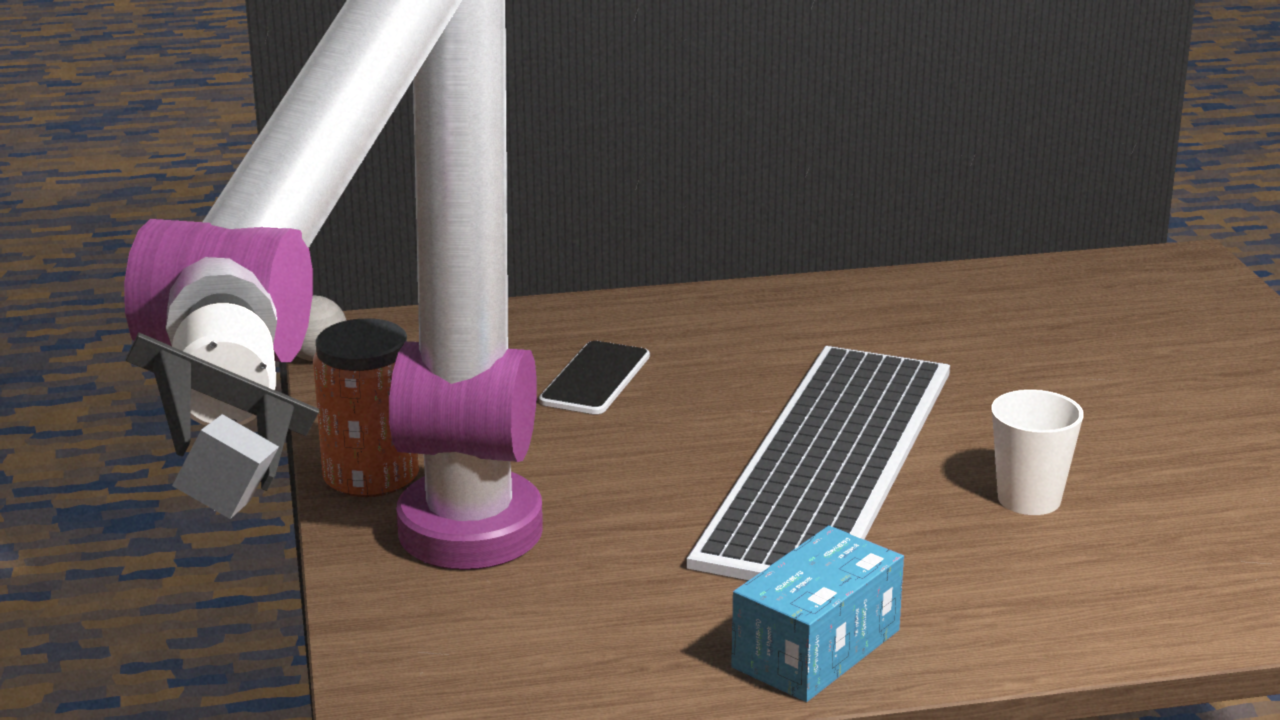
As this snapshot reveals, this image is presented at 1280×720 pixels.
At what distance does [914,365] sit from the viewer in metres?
2.060

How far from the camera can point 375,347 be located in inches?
71.46

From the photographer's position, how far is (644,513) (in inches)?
72.30

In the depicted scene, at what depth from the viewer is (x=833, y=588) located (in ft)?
5.225

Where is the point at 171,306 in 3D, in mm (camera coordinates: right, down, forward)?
(-317, -36, 1391)

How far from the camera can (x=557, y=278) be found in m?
2.418

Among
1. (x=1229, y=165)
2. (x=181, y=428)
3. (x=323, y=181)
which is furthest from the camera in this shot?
(x=1229, y=165)

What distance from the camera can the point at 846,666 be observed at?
63.55 inches

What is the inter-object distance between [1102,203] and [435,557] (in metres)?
1.118

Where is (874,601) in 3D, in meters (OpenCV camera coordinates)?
(0.185, 0.190, 1.619)

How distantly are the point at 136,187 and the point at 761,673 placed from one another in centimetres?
326.1

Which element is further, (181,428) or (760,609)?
(760,609)

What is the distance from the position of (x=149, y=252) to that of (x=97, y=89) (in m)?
3.916

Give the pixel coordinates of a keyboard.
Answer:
(822, 460)

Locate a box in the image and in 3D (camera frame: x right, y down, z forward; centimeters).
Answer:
(816, 612), at (13.4, 19.2, 156.3)

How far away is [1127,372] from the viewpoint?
2081 millimetres

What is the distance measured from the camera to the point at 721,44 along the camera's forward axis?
232.8 cm

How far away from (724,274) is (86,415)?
5.171 feet

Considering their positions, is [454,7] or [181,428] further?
[454,7]
